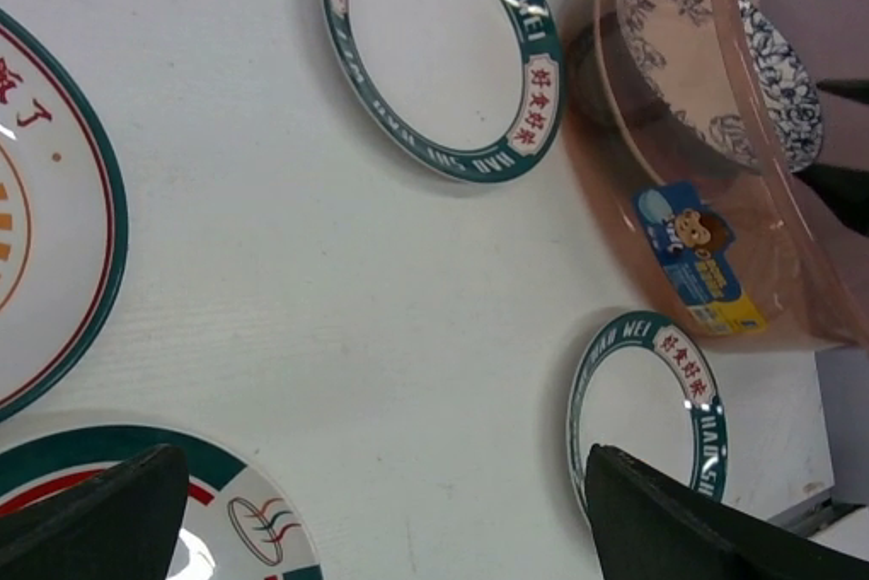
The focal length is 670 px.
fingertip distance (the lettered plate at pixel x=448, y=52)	38 cm.
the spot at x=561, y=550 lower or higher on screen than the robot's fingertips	Lower.
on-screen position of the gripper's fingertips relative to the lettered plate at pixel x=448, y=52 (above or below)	Below.
